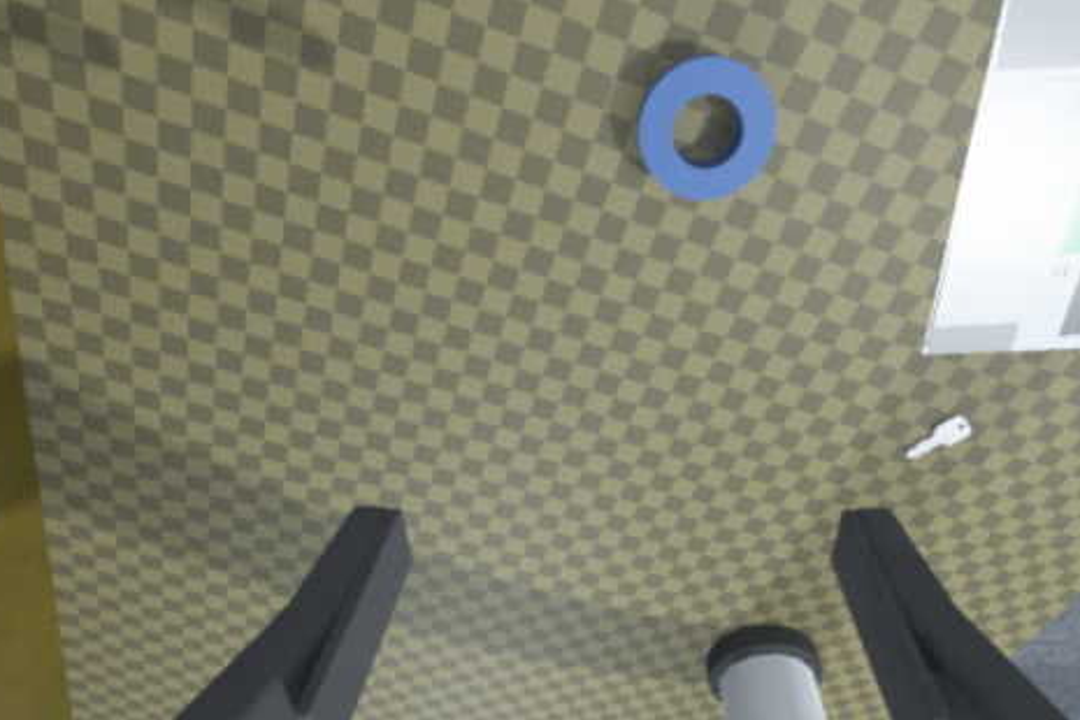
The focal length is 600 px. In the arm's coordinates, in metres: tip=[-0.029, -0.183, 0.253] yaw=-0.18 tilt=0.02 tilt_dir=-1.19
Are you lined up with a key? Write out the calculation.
Key: at (941, 435)
Where the gripper would land: (617, 193)
Gap right in the image ~ 0.201 m
Gap up in the image ~ -0.147 m
Image right, in the arm's axes = (cos(yaw), sin(yaw)) = (cos(-0.18), sin(-0.18)) = (0.984, -0.179)
Image up, in the arm's axes = (-sin(yaw), cos(yaw)) = (0.179, 0.984)
Move = gap right * image right + gap up * image up = 0.201 * (0.984, -0.179) + (-0.147) * (0.179, 0.984) = (0.171, -0.181) m
Target = tip + move = (-0.029, -0.183) + (0.171, -0.181) = (0.142, -0.364) m
Distance to move = sqrt(0.171**2 + (-0.181)**2) = 0.249 m
Lined up (within 0.02 m)? 0.249 >= 0.02, so no
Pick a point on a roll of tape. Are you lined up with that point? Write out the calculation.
Roll of tape: at (742, 145)
Where the gripper would land: (617, 193)
Gap right in the image ~ 0.056 m
Gap up in the image ~ 0.027 m
Image right, in the arm's axes = (cos(yaw), sin(yaw)) = (cos(-0.18), sin(-0.18)) = (0.984, -0.179)
Image up, in the arm's axes = (-sin(yaw), cos(yaw)) = (0.179, 0.984)
Move = gap right * image right + gap up * image up = 0.056 * (0.984, -0.179) + 0.027 * (0.179, 0.984) = (0.060, 0.017) m
Target = tip + move = (-0.029, -0.183) + (0.060, 0.017) = (0.031, -0.166) m
Distance to move = sqrt(0.060**2 + 0.017**2) = 0.062 m
Lined up (within 0.02 m)? 0.062 >= 0.02, so no
